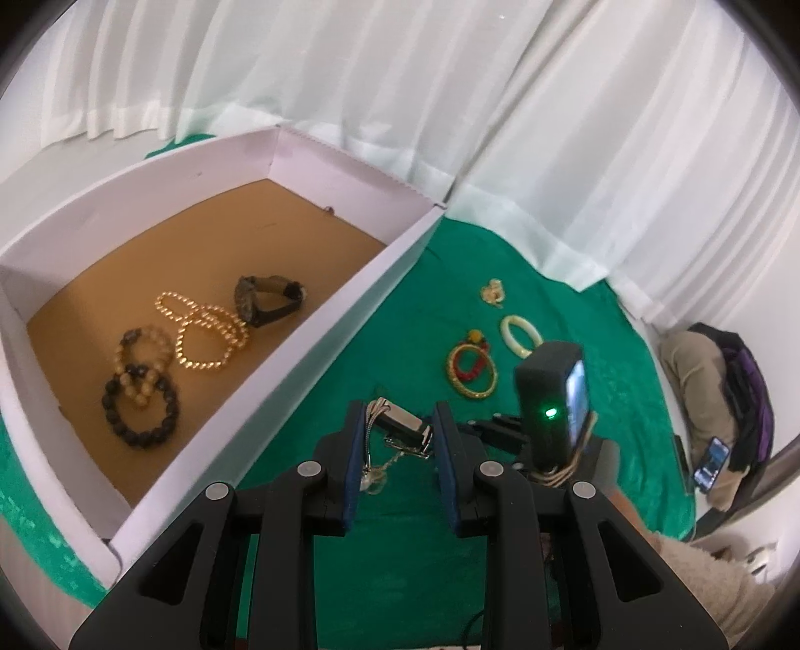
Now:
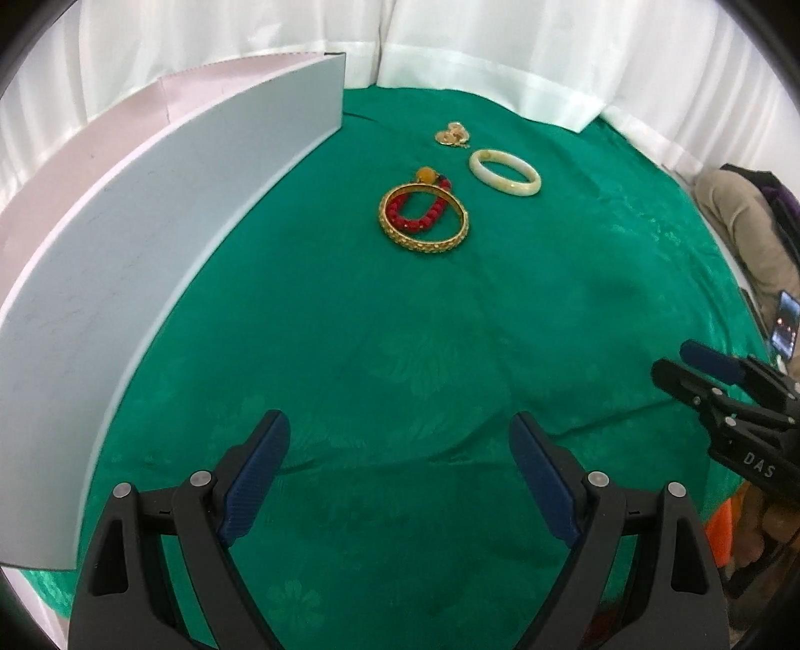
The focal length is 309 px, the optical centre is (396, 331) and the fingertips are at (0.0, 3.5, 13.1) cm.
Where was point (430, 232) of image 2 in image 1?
[473, 383]
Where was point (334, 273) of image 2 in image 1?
[420, 402]
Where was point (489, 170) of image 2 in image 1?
[512, 336]
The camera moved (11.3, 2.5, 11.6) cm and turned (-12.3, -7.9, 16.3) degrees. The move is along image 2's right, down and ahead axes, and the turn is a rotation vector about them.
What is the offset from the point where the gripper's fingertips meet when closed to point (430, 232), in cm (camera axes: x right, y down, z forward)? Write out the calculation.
Match in image 1: (473, 383)
Lens distortion: small
With the camera's turn undone = (473, 383) rotated by (12.3, 7.9, -16.3) degrees = (522, 287)
Disparity in x = 522 − 430 = 92 px
Pixels from centre = 522 − 396 = 126 px
Depth = (focal length × move right − pixels from centre × move ahead) / disparity = (309 × 11.3 − 126 × 11.6) / 92 = (3491.7 − 1461.6) / 92 = 2030.1 / 92 = 22.1 cm
Right of the camera ≈ 2.5 cm
Down from the camera ≈ -7.4 cm
Offset = (right, down, depth) − fingertips = (2.5, -7.4, 22.1) − (0.0, 3.5, 13.1) = (2.5, -10.9, 9.0) cm
Would closing now pinch that exact spot? no
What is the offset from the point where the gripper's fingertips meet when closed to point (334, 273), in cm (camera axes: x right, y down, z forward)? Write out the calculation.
Match in image 1: (420, 402)
Lens distortion: small
With the camera's turn undone = (420, 402) rotated by (12.3, 7.9, -16.3) degrees = (472, 321)
Disparity in x = 472 − 334 = 138 px
Pixels from centre = 472 − 396 = 76 px
Depth = (focal length × move right − pixels from centre × move ahead) / disparity = (309 × 11.3 − 76 × 11.6) / 138 = (3491.7 − 881.6) / 138 = 2610.1 / 138 = 18.9 cm
Right of the camera = (x − centre x) × depth / focal length = (334 − 396) × 18.9 / 309 = -3.8 cm
Down from the camera = (y − centre y) × depth / focal length = (273 − 331) × 18.9 / 309 = -3.5 cm
Offset = (right, down, depth) − fingertips = (-3.8, -3.5, 18.9) − (0.0, 3.5, 13.1) = (-3.8, -7.0, 5.8) cm
Would closing now pinch that exact spot? no
